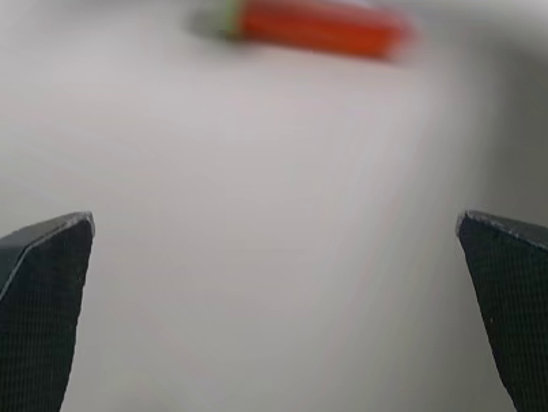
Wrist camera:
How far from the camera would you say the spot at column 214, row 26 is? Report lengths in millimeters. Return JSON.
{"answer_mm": 302}
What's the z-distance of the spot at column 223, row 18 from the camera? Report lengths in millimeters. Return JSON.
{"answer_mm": 297}
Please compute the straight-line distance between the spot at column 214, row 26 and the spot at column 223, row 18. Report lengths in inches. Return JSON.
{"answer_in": 0.3}
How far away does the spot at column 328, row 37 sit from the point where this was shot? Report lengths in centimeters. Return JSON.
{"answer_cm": 29.5}
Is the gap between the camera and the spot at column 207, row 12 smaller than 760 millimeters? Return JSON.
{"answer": true}
